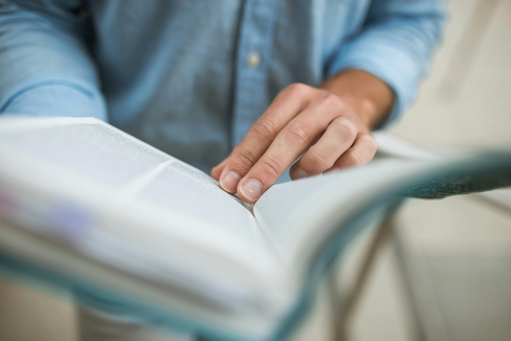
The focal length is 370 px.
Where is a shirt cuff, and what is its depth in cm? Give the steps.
Pixel: (381, 69)
Edges: (343, 46), (415, 92)
Apparent size = √((415 - 343)² + (92 - 46)²) = 85 px
Actual size ≈ 8.5 cm
Distance = focal length × actual size / apparent size = 370 × 8.5 / 85 = 37.0 cm
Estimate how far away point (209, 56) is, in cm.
34.4
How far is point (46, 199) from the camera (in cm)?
12.6
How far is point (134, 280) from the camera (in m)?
0.13
